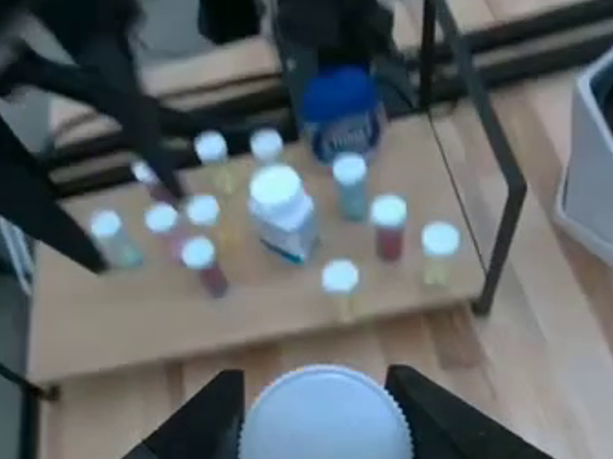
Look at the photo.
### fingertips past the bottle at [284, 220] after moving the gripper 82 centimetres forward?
yes

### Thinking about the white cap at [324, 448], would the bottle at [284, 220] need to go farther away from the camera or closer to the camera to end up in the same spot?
closer

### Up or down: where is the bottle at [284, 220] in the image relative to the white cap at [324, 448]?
up

